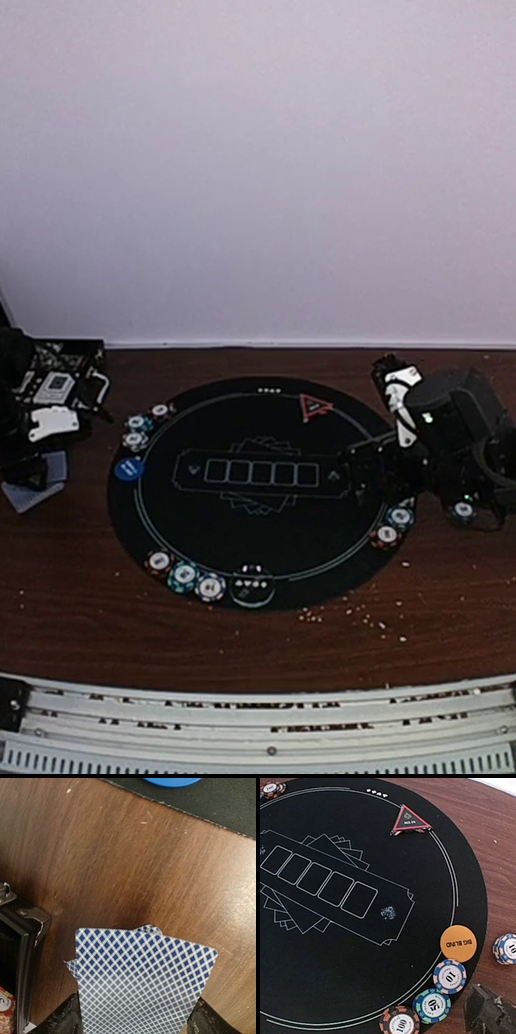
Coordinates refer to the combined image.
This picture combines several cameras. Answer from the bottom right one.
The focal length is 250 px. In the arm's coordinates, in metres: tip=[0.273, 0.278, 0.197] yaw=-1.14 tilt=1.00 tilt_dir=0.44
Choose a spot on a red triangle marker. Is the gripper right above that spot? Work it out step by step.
Red triangle marker: at (407, 821)
Where the gripper would land: (368, 1014)
Error right in the image ≈ 0.070 m
Error up in the image ≈ 0.274 m
Image right, in the arm's axes = (cos(yaw), sin(yaw)) = (cos(-1.14), sin(-1.14)) = (0.418, -0.909)
Image up, in the arm's axes = (-sin(yaw), cos(yaw)) = (0.909, 0.418)
Move = error right × image right + error up × image up = 0.070 × (0.418, -0.909) + 0.274 × (0.909, 0.418) = (0.278, 0.051) m
New position = tip + move = (0.273, 0.278) + (0.278, 0.051) = (0.551, 0.329) m
Length of the move = √(0.278² + 0.051²) = 0.283 m
Lined up (within 0.02 m)? 0.283 ≥ 0.02, so no
